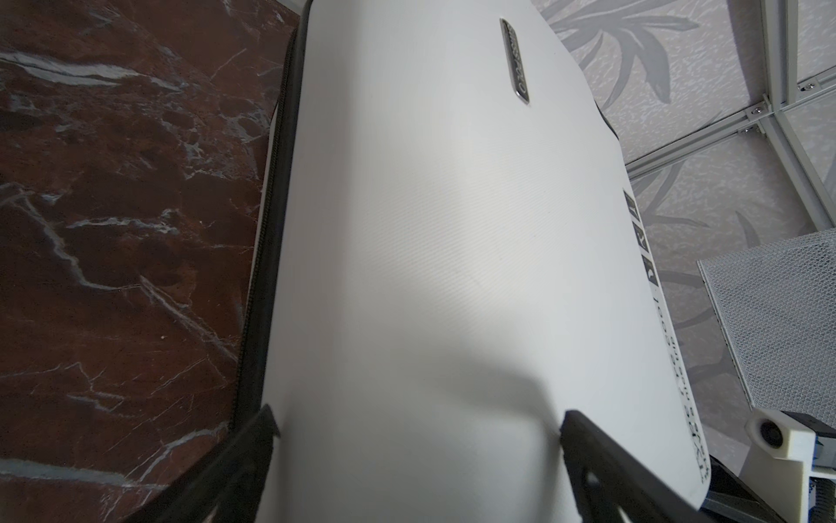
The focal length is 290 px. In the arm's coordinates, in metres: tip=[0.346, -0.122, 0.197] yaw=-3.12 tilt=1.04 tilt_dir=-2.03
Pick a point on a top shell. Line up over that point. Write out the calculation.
Top shell: pixel (430, 227)
Spot straight below the gripper: (414, 430)
Offset right in the picture ≈ -0.010 m, ignoring height (the point only appears right of the landing spot because of the viewpoint)
Offset up in the picture ≈ 0.056 m
Picture right, in the arm's axes = (cos(yaw), sin(yaw)) = (cos(-3.12), sin(-3.12)) = (-1.000, -0.022)
Picture up, in the arm's axes = (-sin(yaw), cos(yaw)) = (0.022, -1.000)
Move = offset right · picture right + offset up · picture up = -0.010 · (-1.000, -0.022) + 0.056 · (0.022, -1.000) = (0.011, -0.056) m
New position = tip + move = (0.346, -0.122) + (0.011, -0.056) = (0.357, -0.178) m
Distance to move = √(0.011² + (-0.056)²) = 0.057 m
Lined up before moving (within 0.02 m)? 0.057 ≥ 0.02, so no
